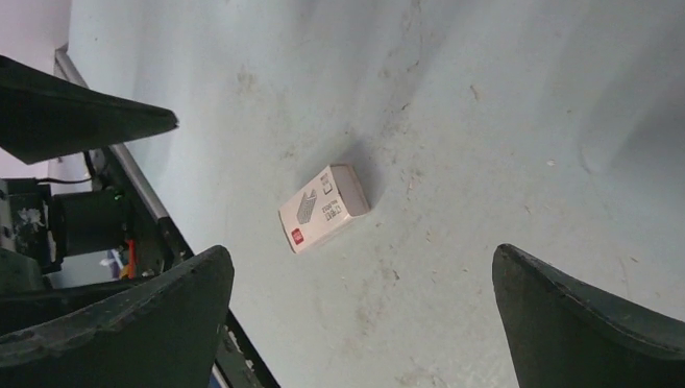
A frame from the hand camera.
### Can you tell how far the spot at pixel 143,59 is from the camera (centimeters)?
Roughly 43.1 cm.

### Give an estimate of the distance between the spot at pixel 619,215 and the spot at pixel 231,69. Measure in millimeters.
Roughly 263 mm.

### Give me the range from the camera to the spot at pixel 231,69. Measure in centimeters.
Roughly 32.3 cm.

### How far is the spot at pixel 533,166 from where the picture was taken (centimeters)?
Roughly 17.4 cm.

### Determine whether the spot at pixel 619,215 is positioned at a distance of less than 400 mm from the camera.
Yep.

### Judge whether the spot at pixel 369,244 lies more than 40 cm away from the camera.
Nope.

